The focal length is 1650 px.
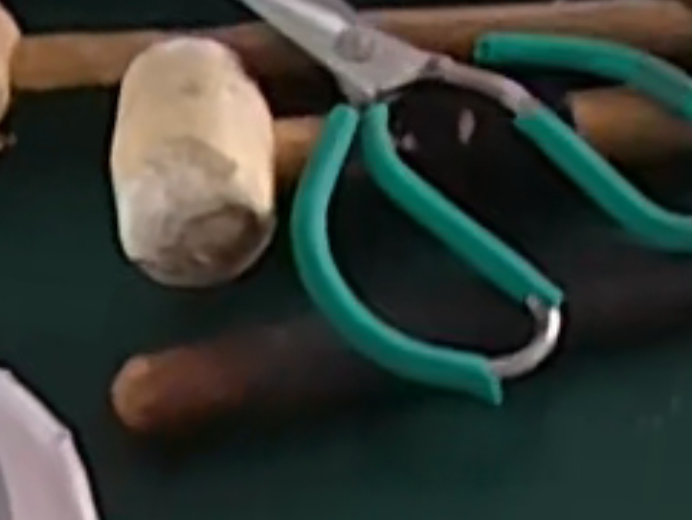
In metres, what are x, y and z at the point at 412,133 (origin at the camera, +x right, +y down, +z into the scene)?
(0.019, -0.036, 0.468)

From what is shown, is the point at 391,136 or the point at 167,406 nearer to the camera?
the point at 167,406

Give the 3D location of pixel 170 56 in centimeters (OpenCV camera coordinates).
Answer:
(-5.0, -5.8, 47.7)

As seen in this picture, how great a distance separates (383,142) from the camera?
0.459 m

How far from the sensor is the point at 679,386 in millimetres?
422

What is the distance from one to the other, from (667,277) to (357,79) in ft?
0.351

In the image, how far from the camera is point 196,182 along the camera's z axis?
17.19 inches

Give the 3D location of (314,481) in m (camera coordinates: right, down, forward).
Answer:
(-0.008, 0.056, 0.417)

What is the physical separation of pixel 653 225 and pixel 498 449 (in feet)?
0.245

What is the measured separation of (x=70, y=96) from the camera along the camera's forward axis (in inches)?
20.18

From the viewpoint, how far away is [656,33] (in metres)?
0.496

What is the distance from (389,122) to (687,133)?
85mm

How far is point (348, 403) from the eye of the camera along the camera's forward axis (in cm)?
42.5

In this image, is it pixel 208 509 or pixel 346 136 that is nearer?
pixel 208 509

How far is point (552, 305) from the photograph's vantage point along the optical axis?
0.418 meters

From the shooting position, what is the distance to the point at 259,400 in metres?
0.423

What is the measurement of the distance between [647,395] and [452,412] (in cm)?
5.1

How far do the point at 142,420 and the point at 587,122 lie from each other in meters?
0.155

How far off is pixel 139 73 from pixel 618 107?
0.454 ft

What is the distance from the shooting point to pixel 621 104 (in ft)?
1.557
